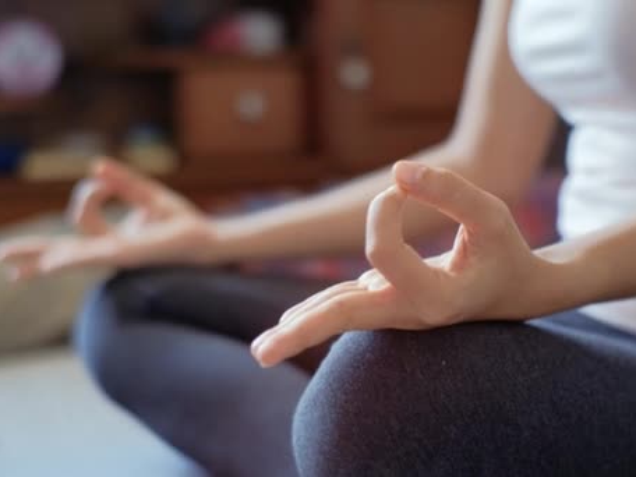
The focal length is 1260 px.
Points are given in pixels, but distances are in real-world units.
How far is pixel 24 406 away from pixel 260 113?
96 cm

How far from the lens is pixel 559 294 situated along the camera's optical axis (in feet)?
2.16

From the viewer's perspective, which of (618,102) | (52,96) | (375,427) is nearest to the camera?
(375,427)

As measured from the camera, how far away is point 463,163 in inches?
42.4

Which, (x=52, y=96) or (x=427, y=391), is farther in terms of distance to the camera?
(x=52, y=96)

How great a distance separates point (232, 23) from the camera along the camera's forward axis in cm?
223

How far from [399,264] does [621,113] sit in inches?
12.4

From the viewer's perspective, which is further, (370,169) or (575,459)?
(370,169)

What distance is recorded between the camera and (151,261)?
109 centimetres

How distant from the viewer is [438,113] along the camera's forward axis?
229 cm

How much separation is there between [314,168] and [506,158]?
1.15 metres

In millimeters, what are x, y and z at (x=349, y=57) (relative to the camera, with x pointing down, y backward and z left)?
(-317, -2215, -55)

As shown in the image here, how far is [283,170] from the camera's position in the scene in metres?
2.20

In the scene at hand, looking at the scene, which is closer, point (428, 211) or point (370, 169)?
point (428, 211)

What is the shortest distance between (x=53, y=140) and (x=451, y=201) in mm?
1801

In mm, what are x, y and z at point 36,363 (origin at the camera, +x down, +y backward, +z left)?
(162, -1632, 364)

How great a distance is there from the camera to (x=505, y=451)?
24.8 inches

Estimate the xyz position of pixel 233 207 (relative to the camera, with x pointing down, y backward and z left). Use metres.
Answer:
(-0.05, -1.98, 0.13)

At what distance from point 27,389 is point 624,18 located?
0.92 metres

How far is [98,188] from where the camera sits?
1.14 metres

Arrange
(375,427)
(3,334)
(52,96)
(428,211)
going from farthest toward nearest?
1. (52,96)
2. (3,334)
3. (428,211)
4. (375,427)

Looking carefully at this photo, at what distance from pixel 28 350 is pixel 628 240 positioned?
1176 mm

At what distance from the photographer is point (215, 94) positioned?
7.17 ft
